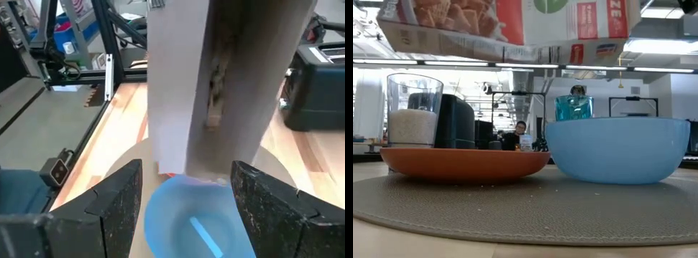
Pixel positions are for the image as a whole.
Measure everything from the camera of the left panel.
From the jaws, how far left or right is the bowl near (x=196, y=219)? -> Right 3.9 cm.
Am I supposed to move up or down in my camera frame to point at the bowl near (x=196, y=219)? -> Down.
